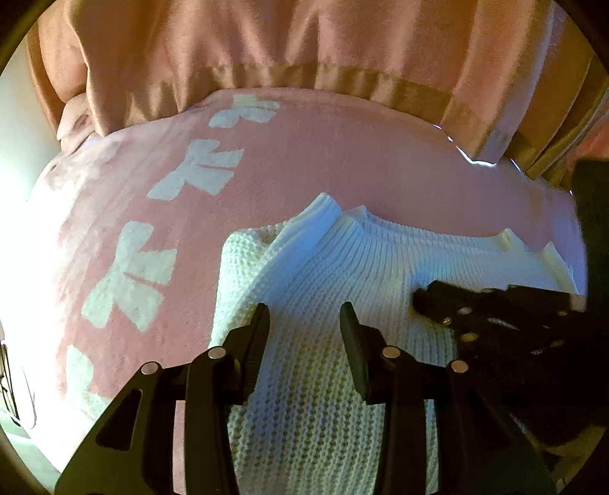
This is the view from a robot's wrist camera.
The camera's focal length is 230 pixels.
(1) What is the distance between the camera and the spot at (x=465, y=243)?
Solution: 20.3 cm
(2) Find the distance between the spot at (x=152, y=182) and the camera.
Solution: 23.3 cm
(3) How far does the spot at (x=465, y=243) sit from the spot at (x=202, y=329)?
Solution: 25.7 cm
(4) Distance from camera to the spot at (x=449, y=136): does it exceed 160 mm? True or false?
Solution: true
